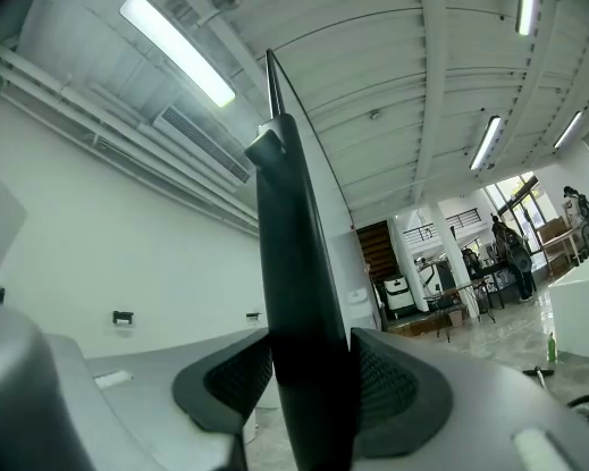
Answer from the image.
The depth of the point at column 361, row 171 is 245 centimeters.
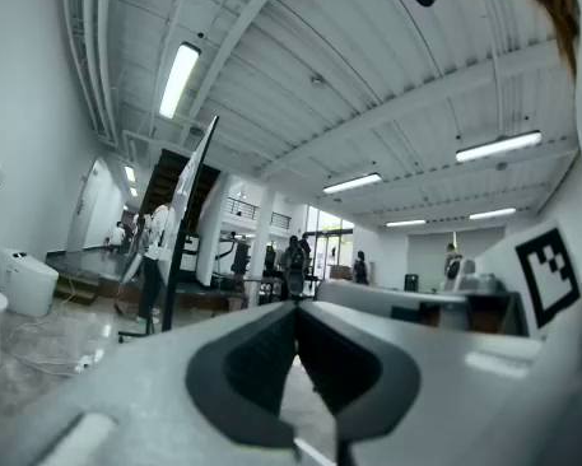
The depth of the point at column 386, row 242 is 499 centimeters.
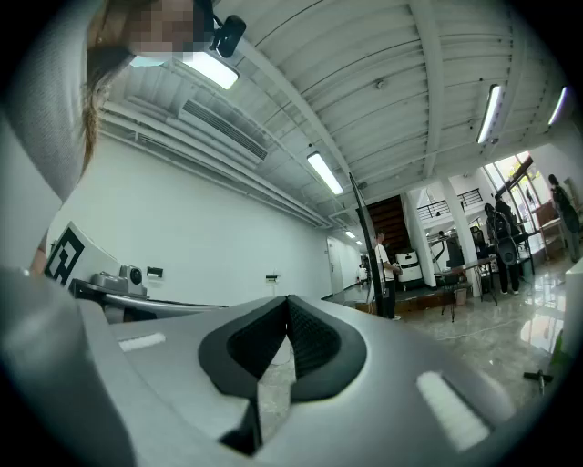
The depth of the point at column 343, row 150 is 187 centimeters.
